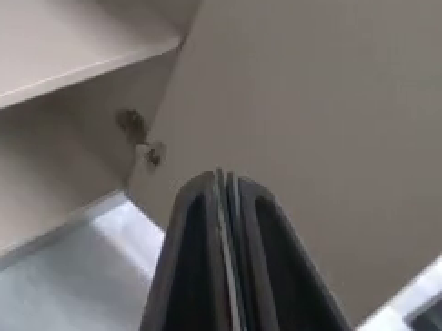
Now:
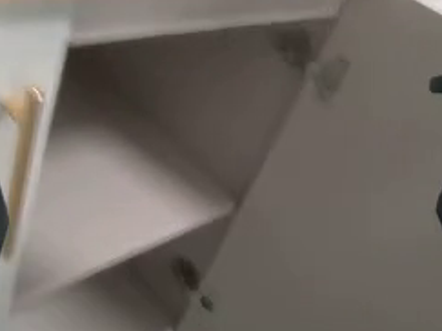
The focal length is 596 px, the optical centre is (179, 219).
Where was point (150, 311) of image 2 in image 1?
[97, 172]
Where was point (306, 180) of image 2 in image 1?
[255, 4]
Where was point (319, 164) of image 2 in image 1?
out of view
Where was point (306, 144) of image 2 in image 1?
out of view
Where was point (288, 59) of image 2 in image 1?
out of view
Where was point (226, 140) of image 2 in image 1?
out of view
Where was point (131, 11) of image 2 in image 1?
out of view
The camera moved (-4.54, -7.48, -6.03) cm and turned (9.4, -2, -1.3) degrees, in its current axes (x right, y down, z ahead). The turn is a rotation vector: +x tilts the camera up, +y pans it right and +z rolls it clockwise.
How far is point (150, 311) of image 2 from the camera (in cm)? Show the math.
Same point in image 1: (97, 172)
Lens distortion: small
Without the rotation = (97, 172) rotated by (-9.4, 2, 1.3) degrees = (118, 268)
Parallax in y = 268 - 311 = -43 px
Pixels from centre = 268 - 219 = 49 px
Depth = (focal length * move down - pixels from centre * move ahead) / parallax = (596 * (-7.48) - 49 * (-6.03)) / (-43) = (-4458.08 - (-295.47)) / (-43) = -4162.61 / (-43) = 96.8 cm
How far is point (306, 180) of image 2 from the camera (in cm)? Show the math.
Same point in image 1: (255, 4)
Lens distortion: small
Without the rotation = (255, 4) rotated by (-9.4, 2, 1.3) degrees = (276, 110)
Parallax in y = 110 - 180 = -70 px
Pixels from centre = 110 - 219 = -109 px
Depth = (focal length * move down - pixels from centre * move ahead) / parallax = (596 * (-7.48) - (-109) * (-6.03)) / (-70) = (-4458.08 - 657.27) / (-70) = -5115.35 / (-70) = 73.1 cm
